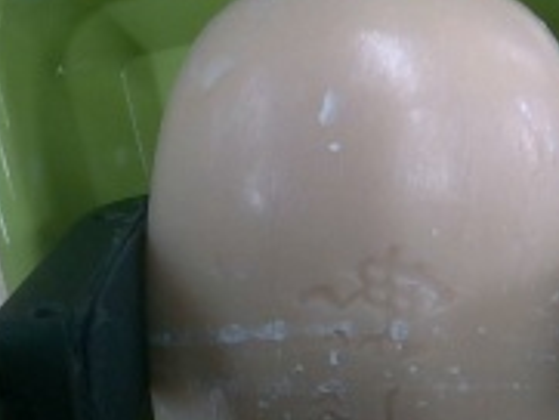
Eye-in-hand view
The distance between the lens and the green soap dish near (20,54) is 101 millimetres.
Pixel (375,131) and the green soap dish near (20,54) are 58 millimetres apart.
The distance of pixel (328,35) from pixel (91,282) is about 37 millimetres.
